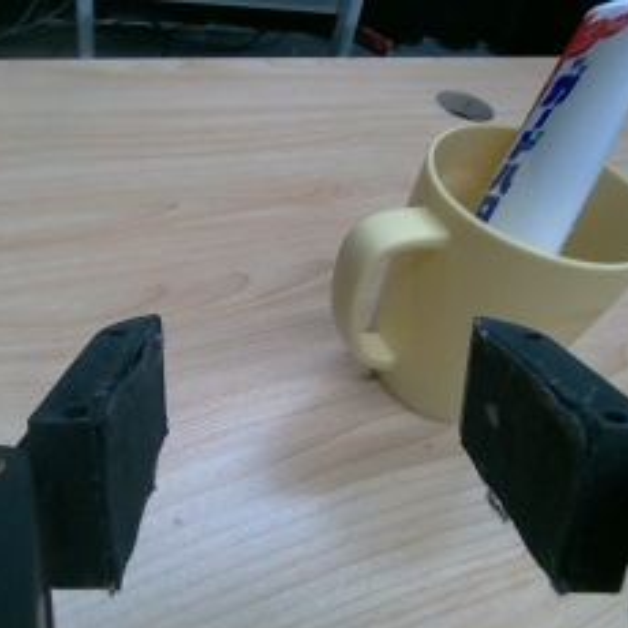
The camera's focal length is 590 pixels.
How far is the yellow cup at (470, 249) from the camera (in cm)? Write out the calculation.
Actual size ≈ 8.0 cm
Edges: (413, 195), (570, 343)
Apparent size = sqrt((570 - 413)^2 + (343 - 195)^2) = 216 px
Distance = focal length * actual size / apparent size = 590 * 8.0 / 216 = 21.9 cm
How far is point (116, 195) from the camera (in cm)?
32.7
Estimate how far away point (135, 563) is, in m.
0.20
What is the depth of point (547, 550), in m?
0.08
